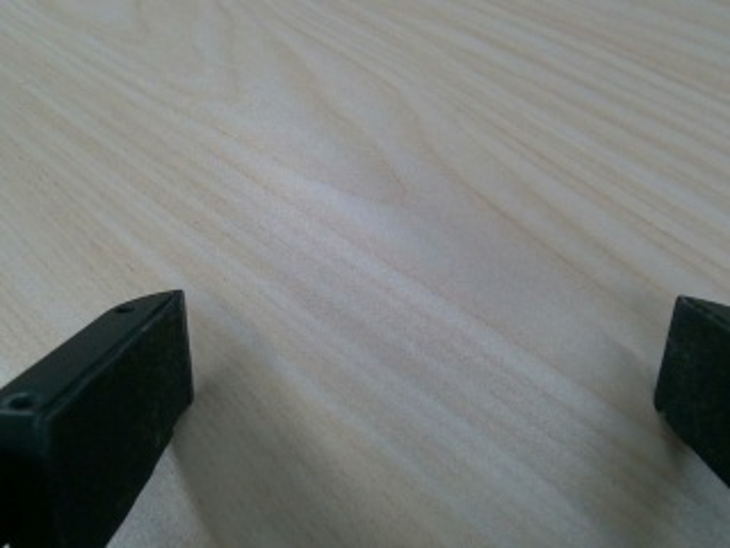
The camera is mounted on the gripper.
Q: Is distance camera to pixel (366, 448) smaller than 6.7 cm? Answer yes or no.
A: No
